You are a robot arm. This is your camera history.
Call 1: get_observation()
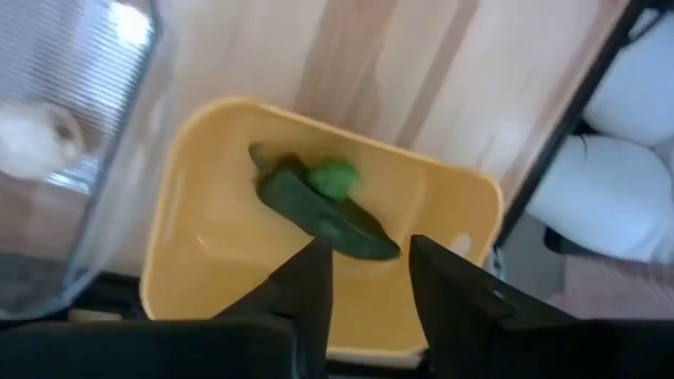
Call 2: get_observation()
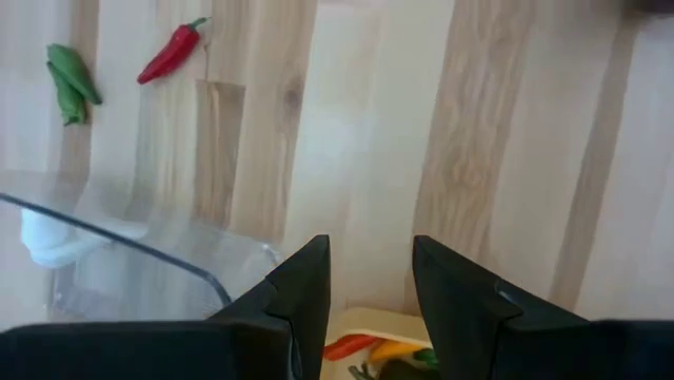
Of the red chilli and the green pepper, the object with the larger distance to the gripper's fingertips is the green pepper.
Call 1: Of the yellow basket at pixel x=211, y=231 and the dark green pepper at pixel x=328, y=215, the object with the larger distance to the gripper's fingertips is the yellow basket.
